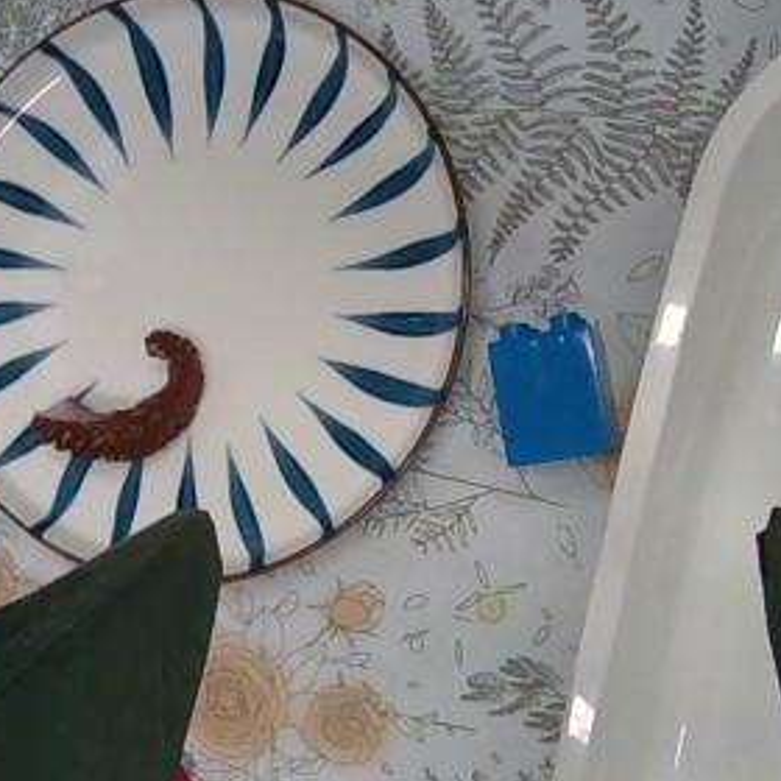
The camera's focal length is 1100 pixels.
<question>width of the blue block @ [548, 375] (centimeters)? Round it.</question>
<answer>approx. 3 cm</answer>
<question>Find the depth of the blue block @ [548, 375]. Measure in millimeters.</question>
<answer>approx. 325 mm</answer>
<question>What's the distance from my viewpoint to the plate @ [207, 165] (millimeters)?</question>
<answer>approx. 379 mm</answer>
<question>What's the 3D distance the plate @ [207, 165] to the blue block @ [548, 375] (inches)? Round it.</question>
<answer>approx. 6 in</answer>
